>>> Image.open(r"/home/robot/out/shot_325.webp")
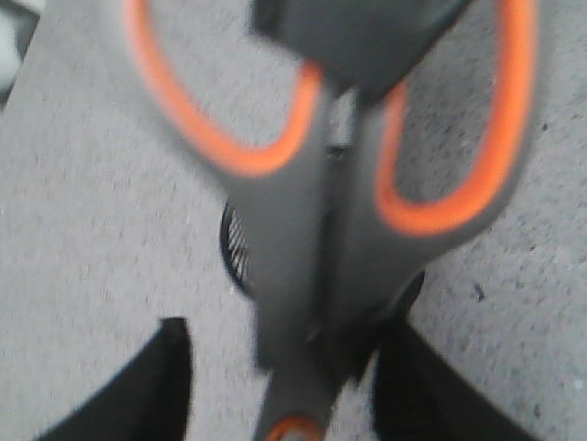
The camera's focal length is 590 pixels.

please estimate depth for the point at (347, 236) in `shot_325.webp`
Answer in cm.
10.7
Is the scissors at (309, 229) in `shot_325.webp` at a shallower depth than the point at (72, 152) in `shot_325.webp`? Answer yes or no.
Yes
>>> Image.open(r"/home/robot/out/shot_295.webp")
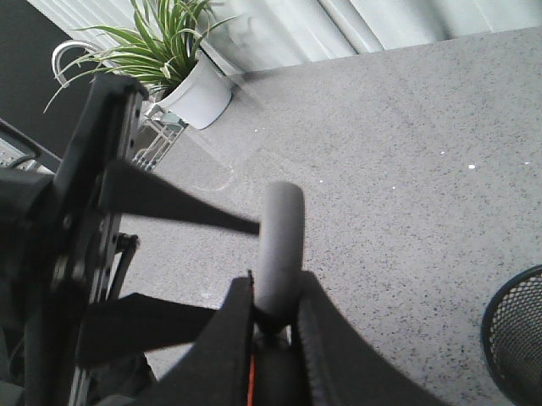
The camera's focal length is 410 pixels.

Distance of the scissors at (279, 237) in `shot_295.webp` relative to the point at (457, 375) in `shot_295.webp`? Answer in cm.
30.5
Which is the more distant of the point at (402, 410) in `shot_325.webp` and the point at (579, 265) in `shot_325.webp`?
point at (579, 265) in `shot_325.webp`
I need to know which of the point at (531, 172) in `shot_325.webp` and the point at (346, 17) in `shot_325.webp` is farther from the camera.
point at (531, 172) in `shot_325.webp`
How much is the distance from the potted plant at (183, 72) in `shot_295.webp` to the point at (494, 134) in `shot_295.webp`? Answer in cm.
75.9
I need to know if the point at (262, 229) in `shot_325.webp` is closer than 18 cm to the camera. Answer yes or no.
Yes
